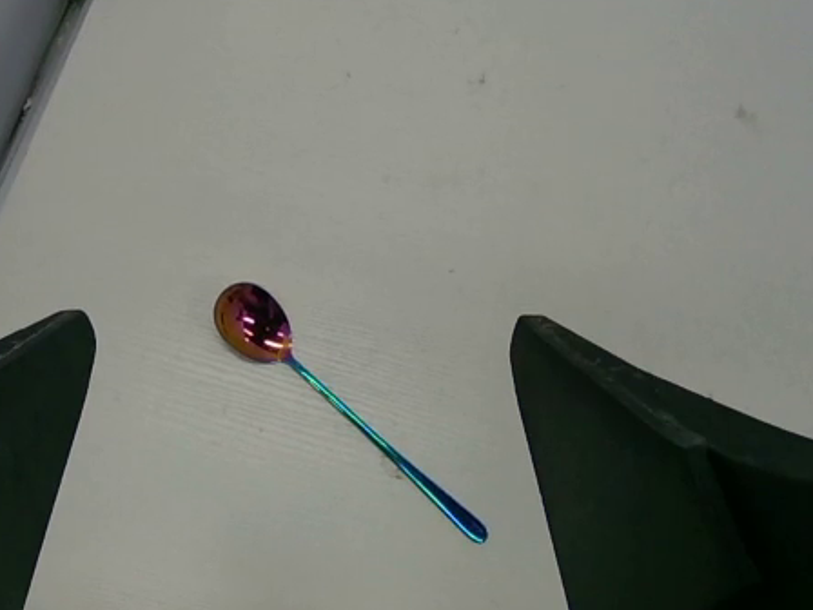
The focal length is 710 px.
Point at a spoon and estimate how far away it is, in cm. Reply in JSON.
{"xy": [347, 407], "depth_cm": 42.4}
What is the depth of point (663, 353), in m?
0.443
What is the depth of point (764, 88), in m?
0.505
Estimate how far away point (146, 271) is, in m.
0.448
